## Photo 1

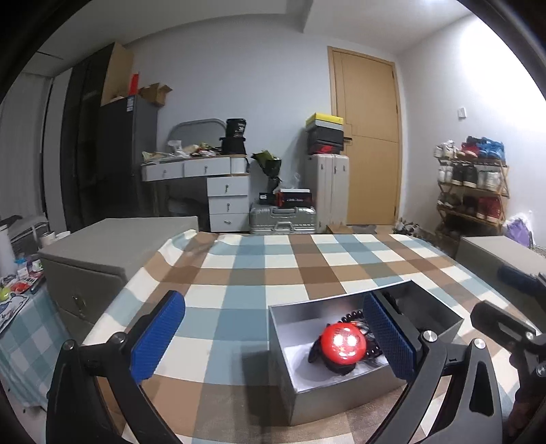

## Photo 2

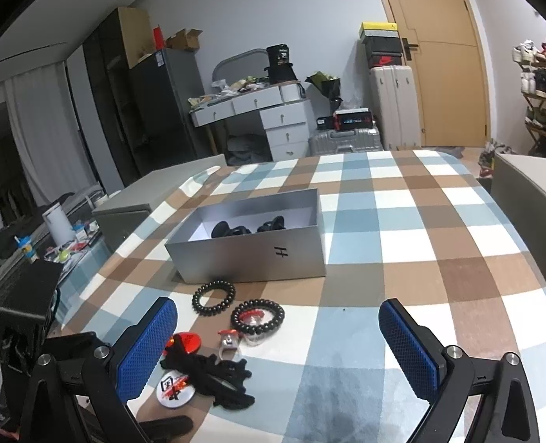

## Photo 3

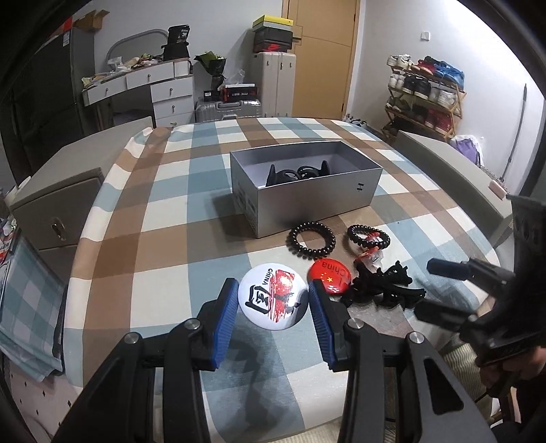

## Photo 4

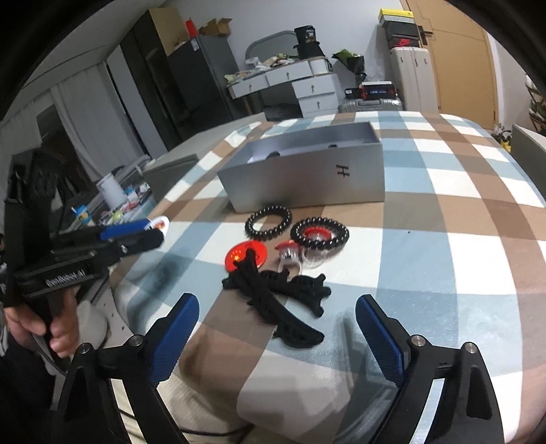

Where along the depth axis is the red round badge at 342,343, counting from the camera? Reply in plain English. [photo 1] Depth: 6.1 inches.
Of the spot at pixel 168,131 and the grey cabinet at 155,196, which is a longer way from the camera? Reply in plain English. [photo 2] The spot at pixel 168,131 is the more distant one.
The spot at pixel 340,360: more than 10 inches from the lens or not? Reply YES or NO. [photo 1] NO.
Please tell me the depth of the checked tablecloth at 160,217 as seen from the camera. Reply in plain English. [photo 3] About 9.8 inches.
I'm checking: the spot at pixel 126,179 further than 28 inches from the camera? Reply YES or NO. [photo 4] YES.
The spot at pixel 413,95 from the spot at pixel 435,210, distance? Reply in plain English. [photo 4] Around 62.6 inches.
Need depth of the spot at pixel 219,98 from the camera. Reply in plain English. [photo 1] Roughly 70.9 inches.
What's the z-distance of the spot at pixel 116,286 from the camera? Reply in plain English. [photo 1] The spot at pixel 116,286 sits about 11.1 inches away.
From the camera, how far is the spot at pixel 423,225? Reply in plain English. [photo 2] Close to 11.0 inches.
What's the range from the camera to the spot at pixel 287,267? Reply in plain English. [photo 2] Looks like 10.0 inches.
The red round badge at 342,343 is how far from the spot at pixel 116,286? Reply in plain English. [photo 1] Roughly 14.0 inches.
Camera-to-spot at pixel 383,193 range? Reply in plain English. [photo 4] Around 7.7 inches.
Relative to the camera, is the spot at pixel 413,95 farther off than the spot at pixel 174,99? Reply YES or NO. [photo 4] NO.
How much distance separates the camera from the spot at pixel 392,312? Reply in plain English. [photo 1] I'd say 3.2 inches.
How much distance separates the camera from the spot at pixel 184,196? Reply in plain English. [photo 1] The spot at pixel 184,196 sits about 79.6 inches away.
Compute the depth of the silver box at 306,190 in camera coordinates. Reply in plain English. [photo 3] About 8.4 inches.
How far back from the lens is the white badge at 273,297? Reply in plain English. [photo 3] The camera is 4.5 inches from the white badge at 273,297.
